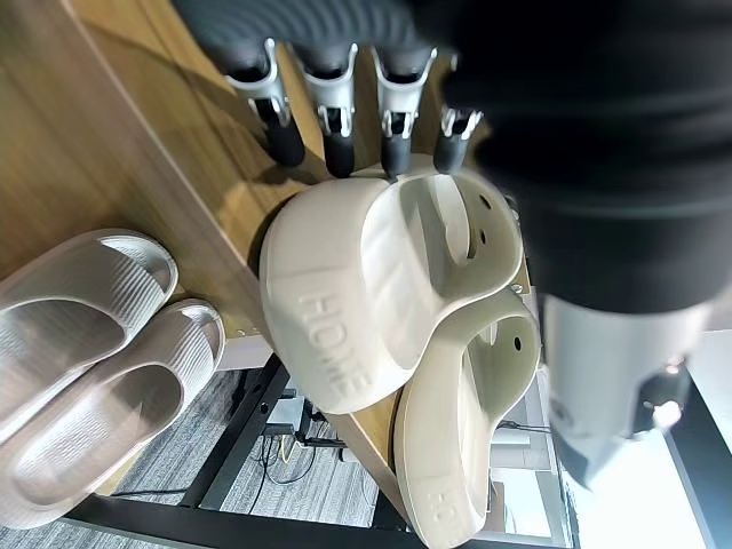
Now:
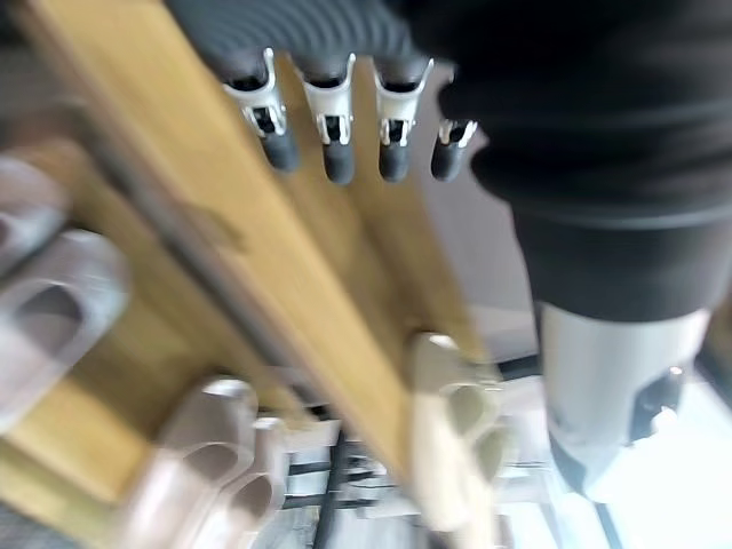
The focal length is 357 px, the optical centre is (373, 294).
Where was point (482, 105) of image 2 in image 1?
on the gripper
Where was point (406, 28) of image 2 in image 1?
on the gripper
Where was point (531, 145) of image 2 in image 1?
on the gripper
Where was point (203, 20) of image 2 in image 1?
on the gripper
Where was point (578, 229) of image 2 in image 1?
on the gripper
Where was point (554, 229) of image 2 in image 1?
on the gripper
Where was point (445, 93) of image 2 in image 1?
on the gripper
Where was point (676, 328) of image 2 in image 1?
on the gripper
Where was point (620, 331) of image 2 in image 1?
on the gripper
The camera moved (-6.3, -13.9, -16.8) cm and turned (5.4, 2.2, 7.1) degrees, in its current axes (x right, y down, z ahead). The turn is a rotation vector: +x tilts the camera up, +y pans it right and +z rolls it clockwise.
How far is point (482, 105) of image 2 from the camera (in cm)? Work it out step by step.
Same point in image 1: it moves with the camera, so can't triangulate
Depth by eye ≈ 6.0 cm
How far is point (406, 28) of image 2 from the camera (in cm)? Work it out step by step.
Same point in image 1: it moves with the camera, so can't triangulate
Depth by eye ≈ 6.3 cm
